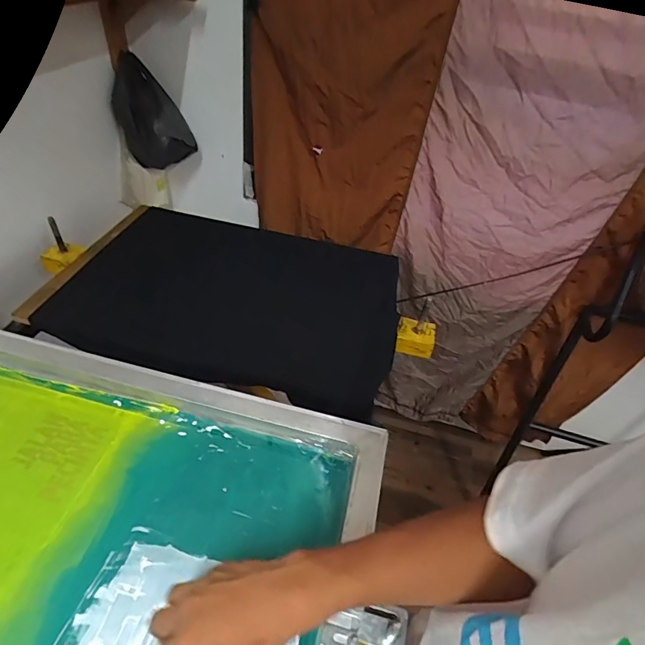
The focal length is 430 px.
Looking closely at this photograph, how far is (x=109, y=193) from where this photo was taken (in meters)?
1.084

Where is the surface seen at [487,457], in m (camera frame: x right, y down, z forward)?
(0.603, 0.492, 1.562)

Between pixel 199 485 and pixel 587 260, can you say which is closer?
pixel 199 485

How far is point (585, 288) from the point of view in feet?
3.410

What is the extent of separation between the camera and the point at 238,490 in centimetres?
52.8

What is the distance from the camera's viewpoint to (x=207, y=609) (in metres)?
0.316

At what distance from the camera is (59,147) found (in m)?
0.952

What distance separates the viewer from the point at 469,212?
3.191 ft

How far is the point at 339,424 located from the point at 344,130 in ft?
2.290

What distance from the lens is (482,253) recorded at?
1.015 m

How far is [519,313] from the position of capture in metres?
1.093

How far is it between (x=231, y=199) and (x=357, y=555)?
41.99 inches

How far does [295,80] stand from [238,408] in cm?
72.6

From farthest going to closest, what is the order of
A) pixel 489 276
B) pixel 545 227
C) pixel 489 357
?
pixel 489 357 → pixel 489 276 → pixel 545 227

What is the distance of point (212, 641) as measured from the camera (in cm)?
30.5

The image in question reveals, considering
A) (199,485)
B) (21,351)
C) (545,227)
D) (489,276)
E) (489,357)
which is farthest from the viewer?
(489,357)

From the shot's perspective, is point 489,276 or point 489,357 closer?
point 489,276

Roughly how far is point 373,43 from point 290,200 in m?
0.426

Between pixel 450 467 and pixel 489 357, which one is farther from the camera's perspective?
pixel 450 467

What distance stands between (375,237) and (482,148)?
33.5cm

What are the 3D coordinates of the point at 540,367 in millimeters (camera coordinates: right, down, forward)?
(597, 123, 1171)

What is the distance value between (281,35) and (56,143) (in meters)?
0.542

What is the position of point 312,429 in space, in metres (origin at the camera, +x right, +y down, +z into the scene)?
(-0.014, 0.144, 0.576)
